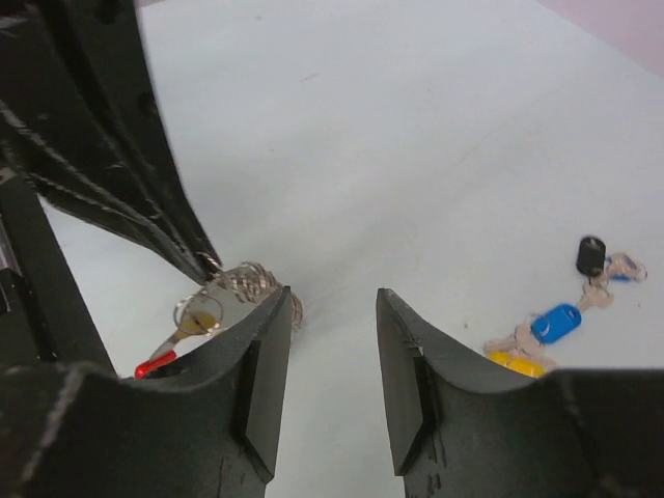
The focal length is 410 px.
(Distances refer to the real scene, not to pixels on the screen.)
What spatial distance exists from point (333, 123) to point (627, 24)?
0.41 metres

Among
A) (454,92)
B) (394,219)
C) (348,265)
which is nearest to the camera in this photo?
(348,265)

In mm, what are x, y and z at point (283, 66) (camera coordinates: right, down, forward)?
(-63, -223, 485)

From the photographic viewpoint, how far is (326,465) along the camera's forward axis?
0.915 feet

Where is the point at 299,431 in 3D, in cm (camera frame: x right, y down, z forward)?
(-2.7, 12.8, 28.9)

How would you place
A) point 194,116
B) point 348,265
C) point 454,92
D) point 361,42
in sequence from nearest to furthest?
point 348,265 → point 194,116 → point 454,92 → point 361,42

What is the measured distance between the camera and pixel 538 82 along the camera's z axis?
1.622 feet

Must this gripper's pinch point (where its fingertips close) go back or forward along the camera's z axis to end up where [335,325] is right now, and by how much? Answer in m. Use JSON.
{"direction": "forward", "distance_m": 0.179}

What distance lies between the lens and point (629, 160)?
0.43 metres

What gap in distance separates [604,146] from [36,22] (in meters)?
0.51

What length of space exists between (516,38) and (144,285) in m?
0.55

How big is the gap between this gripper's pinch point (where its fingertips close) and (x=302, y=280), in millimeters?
199

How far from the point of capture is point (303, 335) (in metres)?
0.32

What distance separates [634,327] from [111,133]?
1.312 ft

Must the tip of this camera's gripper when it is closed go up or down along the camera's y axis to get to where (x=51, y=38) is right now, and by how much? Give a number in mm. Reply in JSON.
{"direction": "up", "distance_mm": 75}

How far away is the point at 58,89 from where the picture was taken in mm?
118

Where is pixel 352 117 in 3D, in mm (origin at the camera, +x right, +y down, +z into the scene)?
(17, -148, 447)

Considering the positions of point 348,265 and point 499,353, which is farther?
point 348,265

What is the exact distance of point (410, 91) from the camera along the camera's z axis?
1.553 feet

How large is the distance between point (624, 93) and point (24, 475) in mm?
630

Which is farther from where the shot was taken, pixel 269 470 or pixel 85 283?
pixel 85 283

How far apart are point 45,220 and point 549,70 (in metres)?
0.59

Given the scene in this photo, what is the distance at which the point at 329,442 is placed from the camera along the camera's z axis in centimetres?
28.6

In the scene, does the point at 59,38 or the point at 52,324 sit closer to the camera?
the point at 59,38

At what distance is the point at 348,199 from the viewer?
0.39m

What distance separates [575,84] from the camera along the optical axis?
495mm

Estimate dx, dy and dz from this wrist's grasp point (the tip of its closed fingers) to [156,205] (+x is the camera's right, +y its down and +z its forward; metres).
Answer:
(-0.069, -0.035, 0.008)
